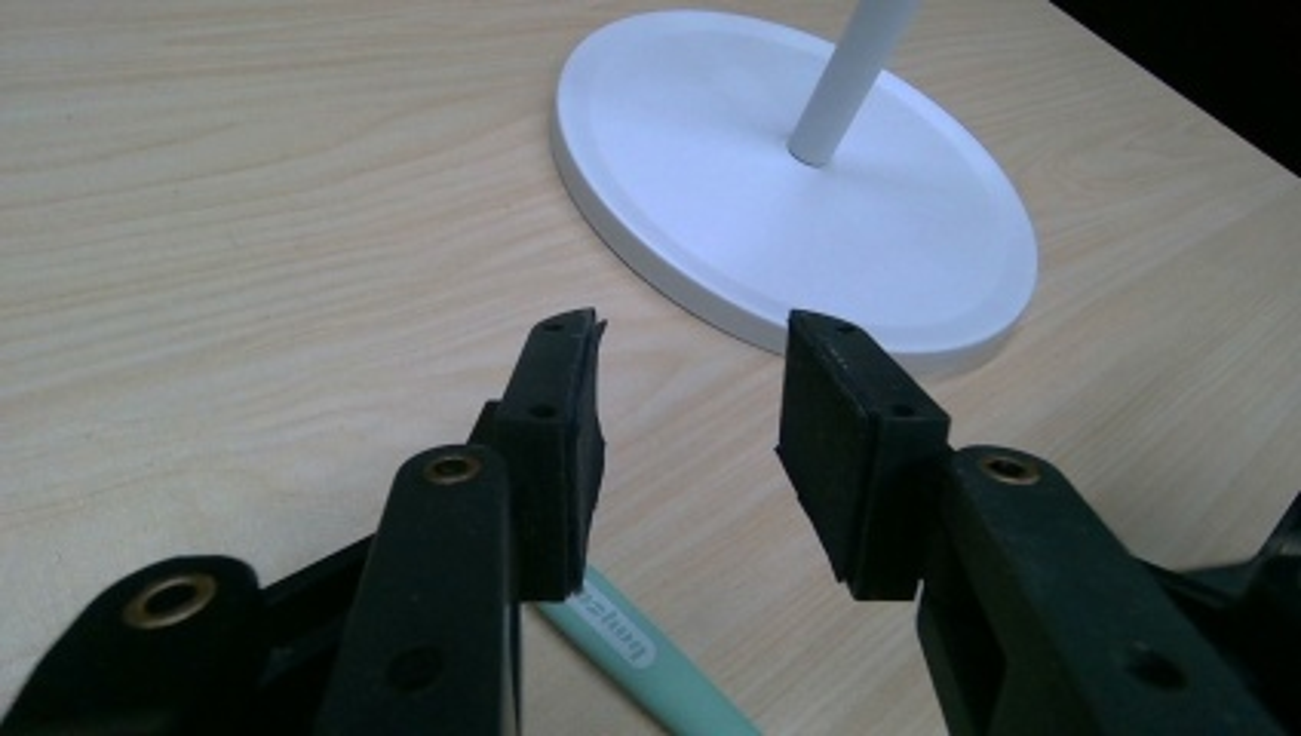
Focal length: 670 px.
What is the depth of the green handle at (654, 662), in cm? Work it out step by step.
Real size: about 1.4 cm
Edge pixels: (627, 692), (672, 645)
Apparent size = sqrt((672 - 627)^2 + (692 - 645)^2) = 65 px
Depth = focal length * real size / apparent size = 670 * 1.4 / 65 = 14.4 cm
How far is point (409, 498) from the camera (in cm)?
6.9
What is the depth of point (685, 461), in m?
0.19
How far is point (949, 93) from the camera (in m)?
0.37
